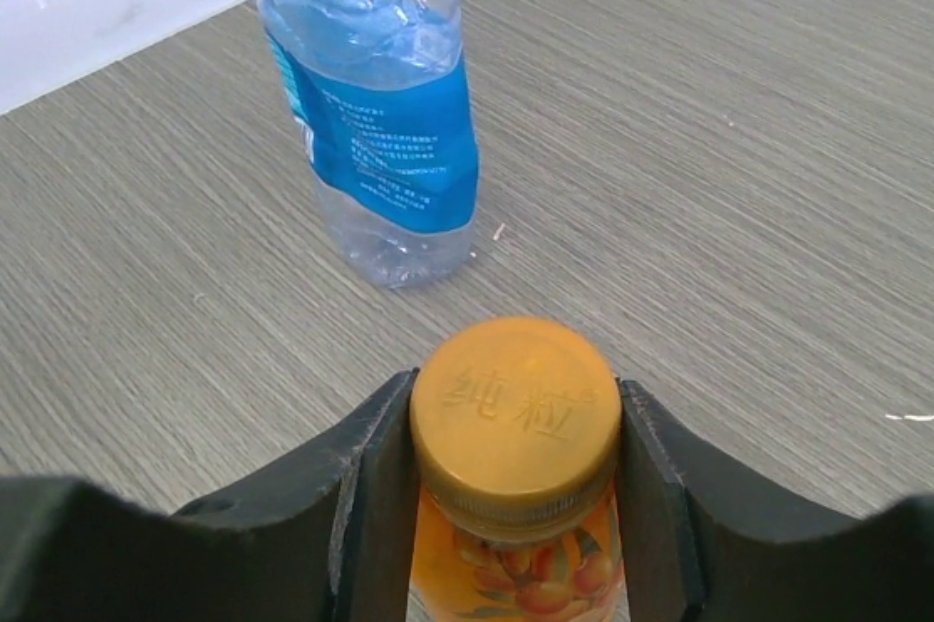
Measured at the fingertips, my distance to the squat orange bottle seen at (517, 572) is 4 cm.
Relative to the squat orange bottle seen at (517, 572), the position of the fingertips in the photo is higher.
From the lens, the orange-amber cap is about 12 cm away.
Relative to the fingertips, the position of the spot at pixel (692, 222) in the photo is higher.
